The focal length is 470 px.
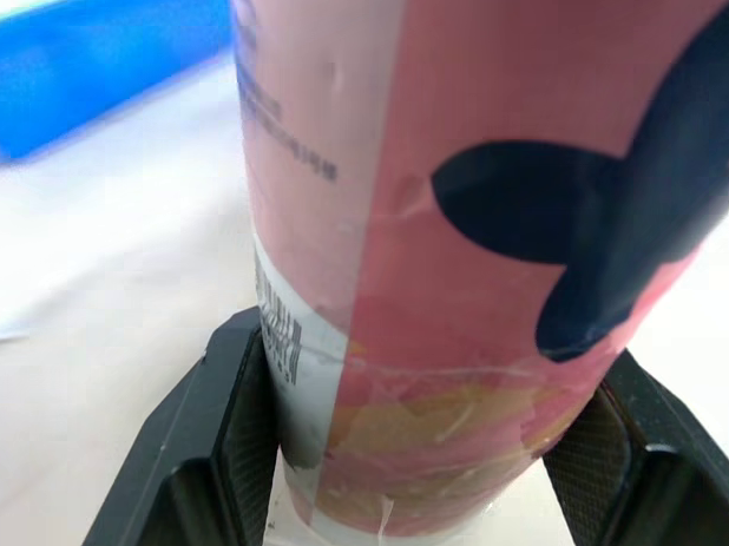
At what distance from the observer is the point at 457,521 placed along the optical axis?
0.078 m

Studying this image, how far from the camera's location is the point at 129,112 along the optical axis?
0.236 metres

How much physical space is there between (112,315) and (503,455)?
13.3 cm

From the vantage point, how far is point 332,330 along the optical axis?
5.3cm

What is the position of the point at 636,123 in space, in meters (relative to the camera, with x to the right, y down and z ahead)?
(0.023, -0.013, 0.039)

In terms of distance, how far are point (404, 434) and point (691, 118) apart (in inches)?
1.78

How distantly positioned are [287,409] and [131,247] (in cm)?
13.2

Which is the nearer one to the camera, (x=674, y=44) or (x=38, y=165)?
(x=674, y=44)

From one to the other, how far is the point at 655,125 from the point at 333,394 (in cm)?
4.4

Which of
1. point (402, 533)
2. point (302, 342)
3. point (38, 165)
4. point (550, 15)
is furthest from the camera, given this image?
point (38, 165)

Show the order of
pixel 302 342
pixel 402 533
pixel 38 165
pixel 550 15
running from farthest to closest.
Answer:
1. pixel 38 165
2. pixel 402 533
3. pixel 302 342
4. pixel 550 15

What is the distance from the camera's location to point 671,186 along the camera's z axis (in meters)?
0.044

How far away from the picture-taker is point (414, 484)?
6.5cm

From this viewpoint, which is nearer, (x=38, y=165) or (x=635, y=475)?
(x=635, y=475)

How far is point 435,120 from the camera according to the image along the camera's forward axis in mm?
39

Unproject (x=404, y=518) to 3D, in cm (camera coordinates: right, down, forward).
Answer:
(0.6, 3.9, 7.3)

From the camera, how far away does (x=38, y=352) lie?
5.52 inches

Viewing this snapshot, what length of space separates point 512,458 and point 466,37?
0.183 feet

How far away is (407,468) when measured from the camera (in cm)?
6.2

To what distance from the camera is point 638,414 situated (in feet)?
0.200

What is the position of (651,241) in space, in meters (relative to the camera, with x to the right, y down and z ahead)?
(0.031, -0.003, 0.049)

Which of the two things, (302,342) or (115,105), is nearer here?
(302,342)

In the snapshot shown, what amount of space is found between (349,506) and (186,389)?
3.1cm
